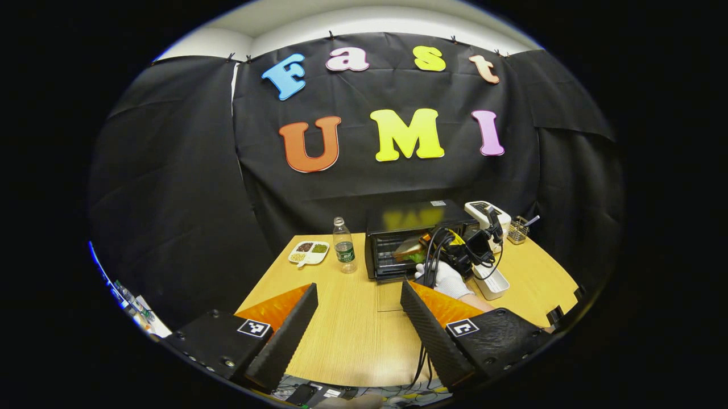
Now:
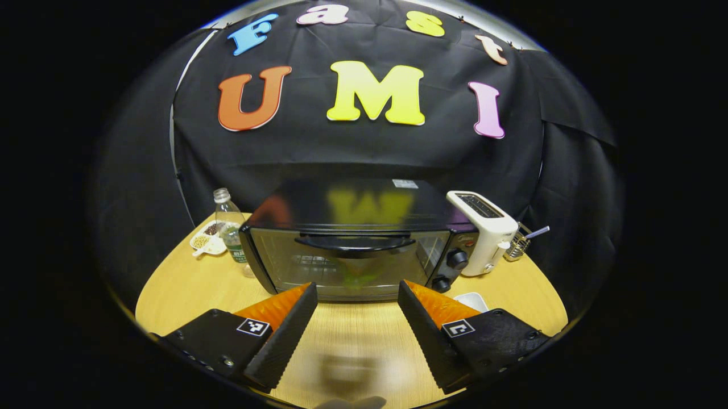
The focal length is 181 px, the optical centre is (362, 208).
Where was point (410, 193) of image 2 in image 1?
[440, 208]
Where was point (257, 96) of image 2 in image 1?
[318, 143]
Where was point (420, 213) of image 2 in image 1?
[447, 218]
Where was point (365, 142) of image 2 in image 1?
[405, 175]
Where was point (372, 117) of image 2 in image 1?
[407, 156]
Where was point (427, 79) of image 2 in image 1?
[441, 117]
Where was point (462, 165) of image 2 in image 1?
[475, 181]
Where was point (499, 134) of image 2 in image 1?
[500, 151]
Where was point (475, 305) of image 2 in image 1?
[491, 269]
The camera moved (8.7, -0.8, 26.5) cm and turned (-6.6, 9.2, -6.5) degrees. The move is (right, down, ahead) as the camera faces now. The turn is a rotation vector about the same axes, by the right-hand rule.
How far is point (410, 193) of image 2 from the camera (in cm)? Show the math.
Same point in image 1: (440, 208)
Lens distortion: small
Without the rotation = (440, 208) rotated by (6.6, -9.2, 6.5) degrees = (408, 194)
Disparity in x = 408 - 410 = -2 px, too small to triangulate
Estimated depth ≈ 31.4 cm
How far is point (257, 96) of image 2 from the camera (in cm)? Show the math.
Same point in image 1: (318, 143)
Lens distortion: too large to triangulate
Estimated depth ≈ 44.4 cm
